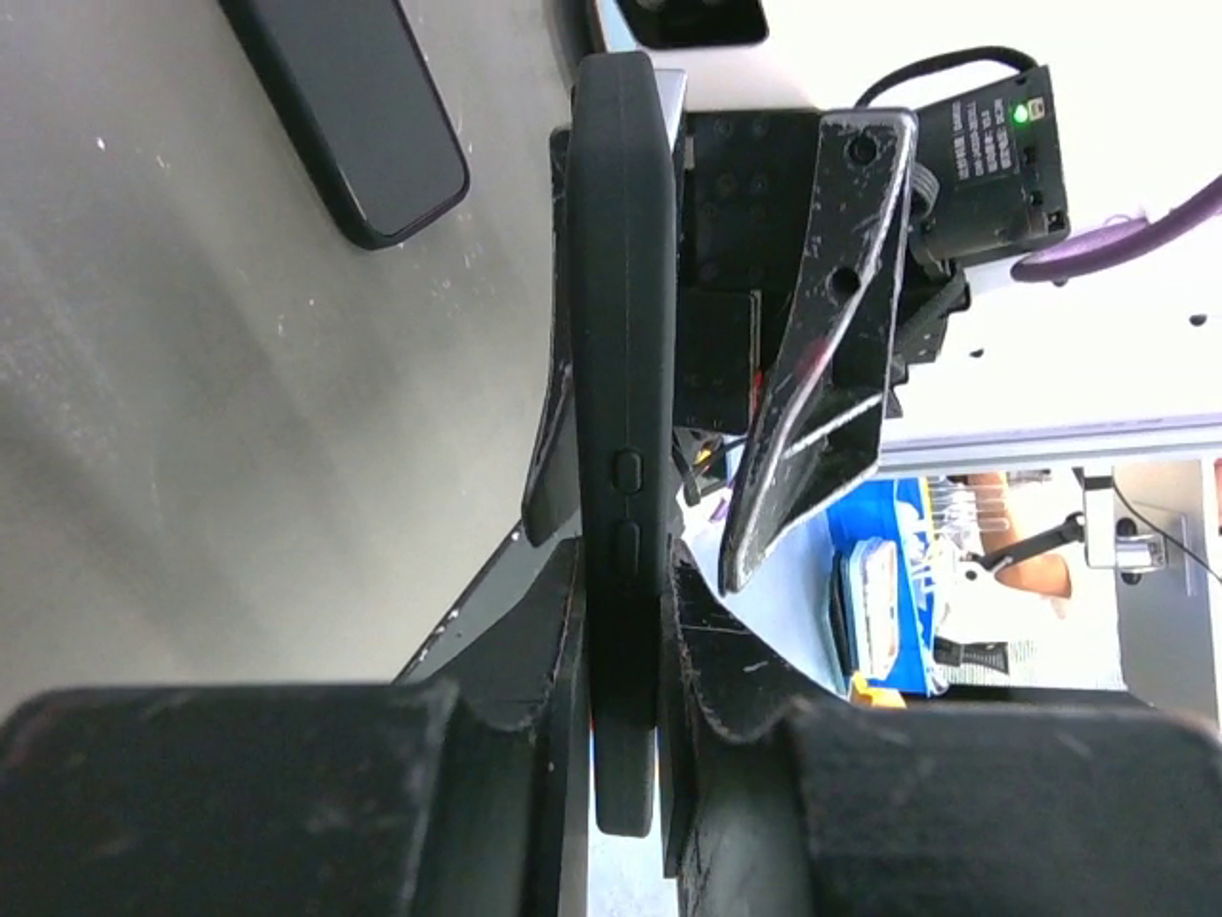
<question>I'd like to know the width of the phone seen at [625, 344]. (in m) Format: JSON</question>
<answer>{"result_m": 0.012}</answer>
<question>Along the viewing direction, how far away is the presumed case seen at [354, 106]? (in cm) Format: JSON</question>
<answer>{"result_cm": 26.0}</answer>
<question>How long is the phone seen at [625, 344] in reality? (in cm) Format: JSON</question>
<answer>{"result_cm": 12.1}</answer>
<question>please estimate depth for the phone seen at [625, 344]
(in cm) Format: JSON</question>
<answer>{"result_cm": 8.9}</answer>
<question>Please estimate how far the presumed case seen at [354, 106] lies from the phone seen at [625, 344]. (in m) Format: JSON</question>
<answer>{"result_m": 0.225}</answer>
